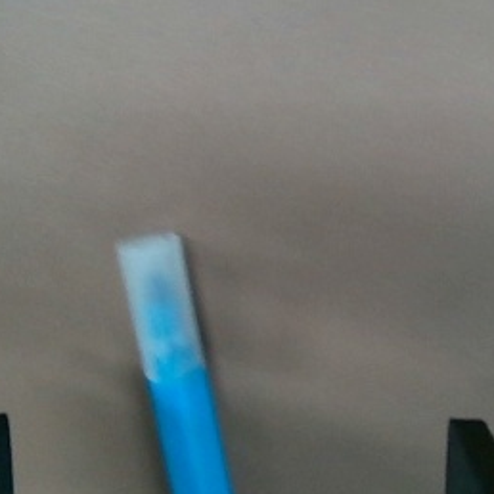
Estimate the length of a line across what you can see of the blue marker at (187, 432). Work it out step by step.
Actual span ≈ 1.6 cm
Edge pixels: (160, 438), (220, 425)
Span in the image = √((220 - 160)² + (438 - 425)²) = 61 px
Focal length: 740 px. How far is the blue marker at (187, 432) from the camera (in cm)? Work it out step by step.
Distance from the camera = focal length × actual span / span in the image = 740 × 1.6 / 61 = 19.4 cm
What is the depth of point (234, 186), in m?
0.187
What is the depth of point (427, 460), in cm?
20.0
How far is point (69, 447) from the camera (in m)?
0.202
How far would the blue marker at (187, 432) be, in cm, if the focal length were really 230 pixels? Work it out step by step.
Distance from the camera = focal length × actual span / span in the image = 230 × 1.6 / 61 = 6.0 cm
